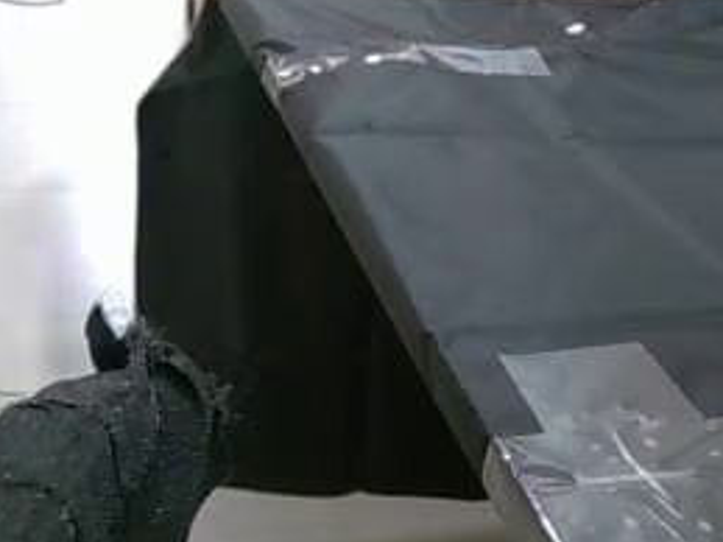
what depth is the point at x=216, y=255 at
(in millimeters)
893 millimeters
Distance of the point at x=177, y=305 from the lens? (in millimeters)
940 millimeters
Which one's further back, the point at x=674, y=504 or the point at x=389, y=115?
the point at x=389, y=115
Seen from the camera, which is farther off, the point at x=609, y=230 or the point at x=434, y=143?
the point at x=434, y=143
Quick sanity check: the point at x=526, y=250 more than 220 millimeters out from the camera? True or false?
true
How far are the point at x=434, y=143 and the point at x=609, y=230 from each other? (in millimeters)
112 millimeters
